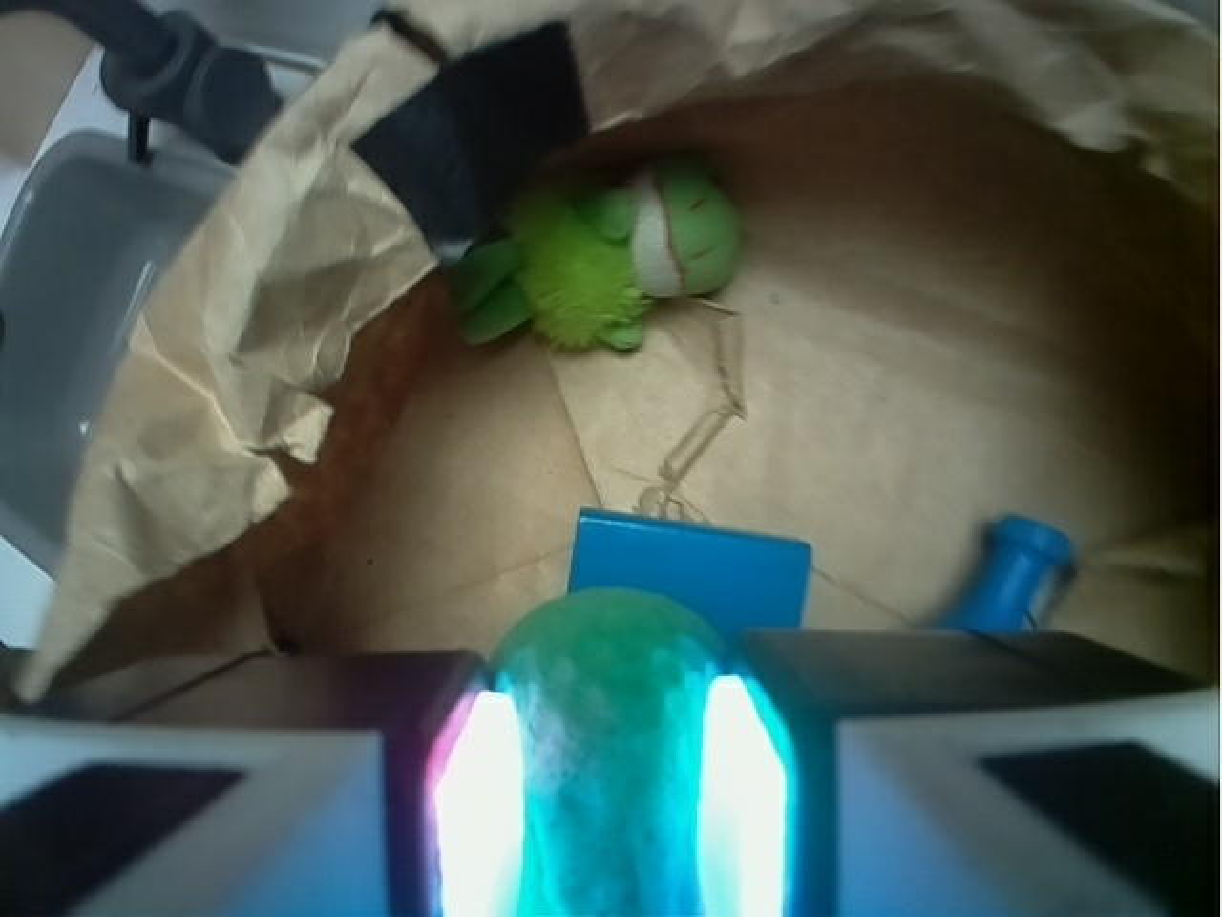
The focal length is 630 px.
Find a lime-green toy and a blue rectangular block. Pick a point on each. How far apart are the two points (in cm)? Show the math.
Lime-green toy: at (587, 256), depth ≈ 16.0 cm
Blue rectangular block: at (745, 581), depth ≈ 16.6 cm
Gap in the image plane ≈ 9.4 cm
Depth gap = 16.6 - 16.0 = 0.6 cm
Total distance = √(gap in the image plane² + depth gap²) = √(9.4² + 0.6²) = 9.4 cm
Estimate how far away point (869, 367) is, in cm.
17.5
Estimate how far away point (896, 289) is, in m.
0.17
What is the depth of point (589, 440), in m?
0.19
